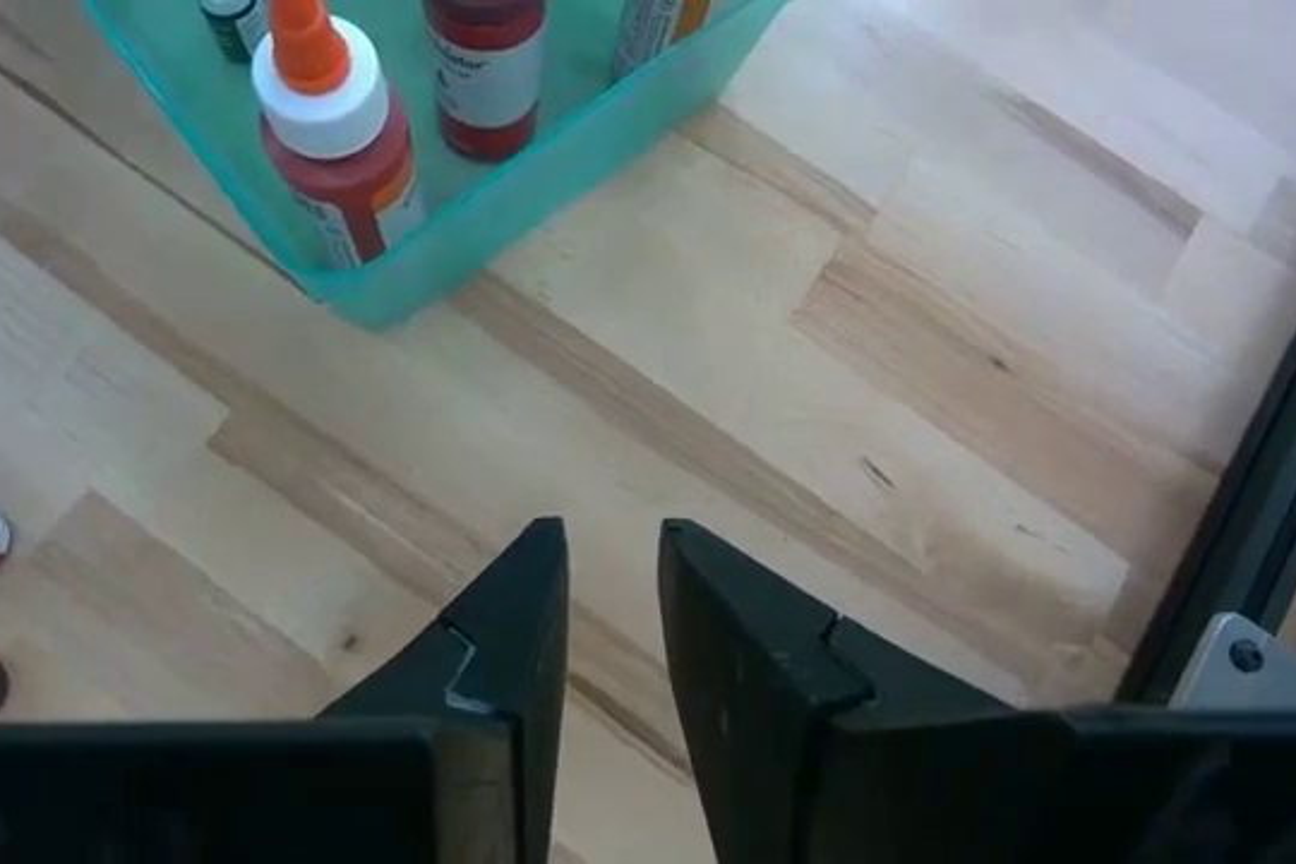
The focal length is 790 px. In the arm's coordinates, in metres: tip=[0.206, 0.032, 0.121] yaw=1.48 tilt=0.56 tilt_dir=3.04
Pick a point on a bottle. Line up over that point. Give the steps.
Bottle: pixel (334, 133)
Where the gripper would land: (583, 575)
Gap right in the picture ≈ -0.058 m
Gap up in the picture ≈ 0.091 m
Picture right, in the arm's axes = (cos(yaw), sin(yaw)) = (cos(1.48), sin(1.48)) = (0.091, 0.996)
Picture up, in the arm's axes = (-sin(yaw), cos(yaw)) = (-0.996, 0.091)
Move = gap right × picture right + gap up × picture up = -0.058 × (0.091, 0.996) + 0.091 × (-0.996, 0.091) = (-0.096, -0.049) m
Goal = tip + move = (0.206, 0.032) + (-0.096, -0.049) = (0.110, -0.017) m
Distance to move = √((-0.096)² + (-0.049)²) = 0.108 m
Already lined up (within 0.02 m)? 0.108 ≥ 0.02, so no
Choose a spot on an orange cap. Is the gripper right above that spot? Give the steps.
Orange cap: pixel (308, 44)
Where the gripper would land: (583, 575)
Gap right in the picture ≈ -0.059 m
Gap up in the picture ≈ 0.100 m
Picture right, in the arm's axes = (cos(yaw), sin(yaw)) = (cos(1.48), sin(1.48)) = (0.091, 0.996)
Picture up, in the arm's axes = (-sin(yaw), cos(yaw)) = (-0.996, 0.091)
Move = gap right × picture right + gap up × picture up = -0.059 × (0.091, 0.996) + 0.100 × (-0.996, 0.091) = (-0.105, -0.050) m
Goal = tip + move = (0.206, 0.032) + (-0.105, -0.050) = (0.101, -0.018) m
Distance to move = √((-0.105)² + (-0.050)²) = 0.116 m
Lined up (within 0.02 m)? 0.116 ≥ 0.02, so no
